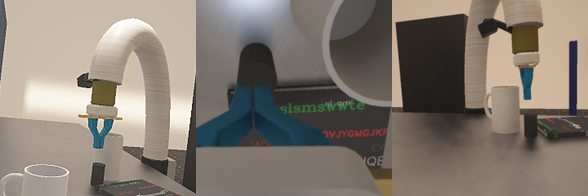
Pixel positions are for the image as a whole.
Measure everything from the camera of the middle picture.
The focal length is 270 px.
**Question:** Depth to the spot at (x=264, y=27), please. Use cm.
**Answer:** 21.9 cm

**Question:** Looking at this photo, would you say the spot at (x=337, y=111) is nearer to the camera than the mug at (x=389, y=16)?
**Answer:** no

**Question:** How far away does the spot at (x=258, y=138) sit from the point where this was shot in cm?
**Answer:** 25.8 cm

**Question:** Assess if the cylinder at (x=257, y=67) is at a larger distance from the camera than the spot at (x=339, y=127).
**Answer:** no

